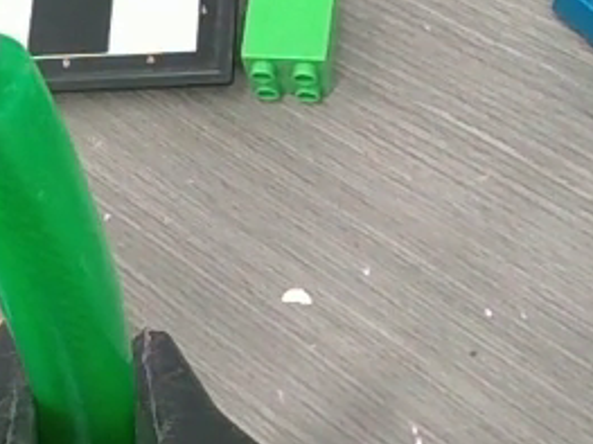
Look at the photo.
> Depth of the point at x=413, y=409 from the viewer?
As far as I can tell, the point at x=413, y=409 is 35.7 centimeters from the camera.
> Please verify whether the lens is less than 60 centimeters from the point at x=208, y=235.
yep
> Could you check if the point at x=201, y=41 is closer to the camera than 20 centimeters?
nope
